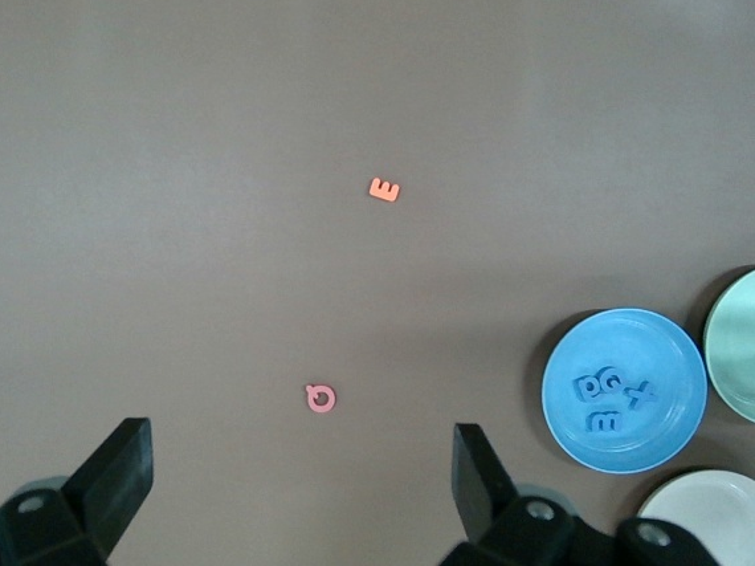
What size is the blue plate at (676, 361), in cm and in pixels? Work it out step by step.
Actual size: about 20.0 cm
Edges: (625, 308), (625, 473)
Size in the image = 473 - 308 = 165 px
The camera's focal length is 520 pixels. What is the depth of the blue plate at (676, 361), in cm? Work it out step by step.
Distance from the camera = focal length * actual size / size in the image = 520 * 20.0 / 165 = 63.0 cm
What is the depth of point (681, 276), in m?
0.624
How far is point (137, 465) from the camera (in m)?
0.140
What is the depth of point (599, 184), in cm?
61.7
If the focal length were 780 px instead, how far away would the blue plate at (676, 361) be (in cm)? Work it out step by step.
Distance from the camera = focal length * actual size / size in the image = 780 * 20.0 / 165 = 94.5 cm
